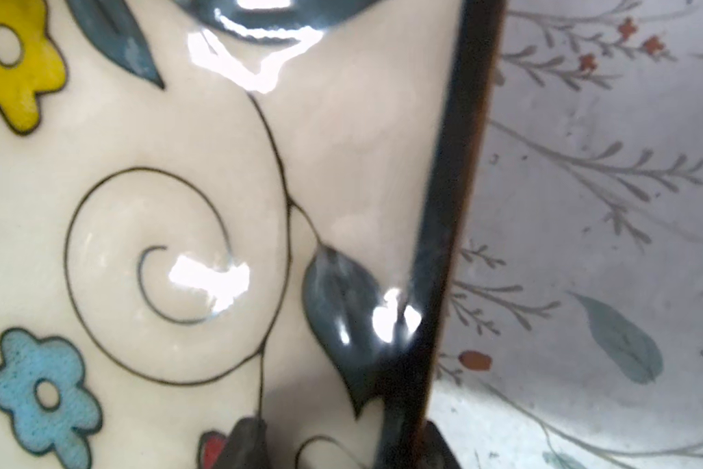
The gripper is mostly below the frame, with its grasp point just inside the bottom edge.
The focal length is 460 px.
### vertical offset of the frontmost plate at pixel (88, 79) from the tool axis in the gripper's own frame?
up: 6.3 cm

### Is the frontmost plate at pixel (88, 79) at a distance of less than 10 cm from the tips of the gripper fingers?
yes

